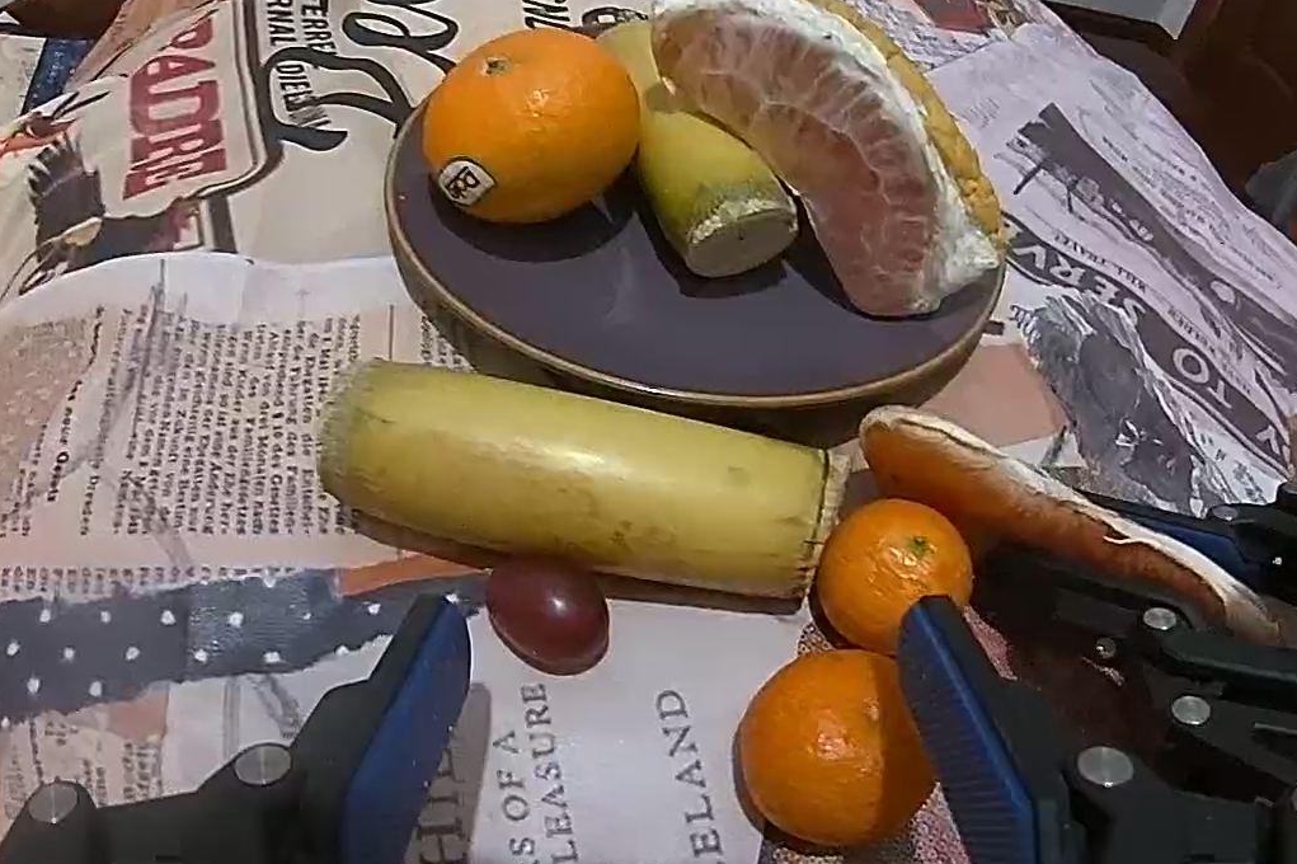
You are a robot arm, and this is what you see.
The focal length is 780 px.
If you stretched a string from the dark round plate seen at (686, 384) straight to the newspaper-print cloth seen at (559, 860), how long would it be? 11 centimeters
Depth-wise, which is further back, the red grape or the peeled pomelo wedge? the peeled pomelo wedge
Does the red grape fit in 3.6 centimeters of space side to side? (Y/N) Y
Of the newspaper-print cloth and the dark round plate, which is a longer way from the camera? the dark round plate
